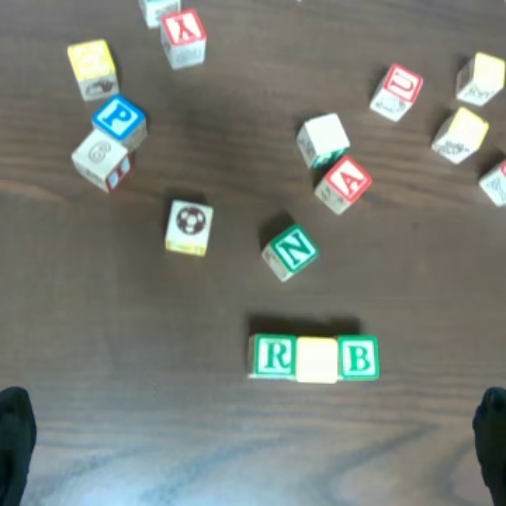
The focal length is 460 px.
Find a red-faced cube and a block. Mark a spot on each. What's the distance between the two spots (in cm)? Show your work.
Red-faced cube: pixel (183, 35), depth: about 36.5 cm
Block: pixel (89, 54), depth: about 34.7 cm
Difference in the image plane: about 7.3 cm
Depth difference = 36.5 - 34.7 = 1.8 cm
Straight-line distance = sqrt(difference in the image plane^2 + depth difference^2) = sqrt(7.3^2 + 1.8^2) = 7.5 cm
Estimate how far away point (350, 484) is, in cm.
33.2
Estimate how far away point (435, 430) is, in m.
0.35
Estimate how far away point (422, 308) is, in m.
0.38
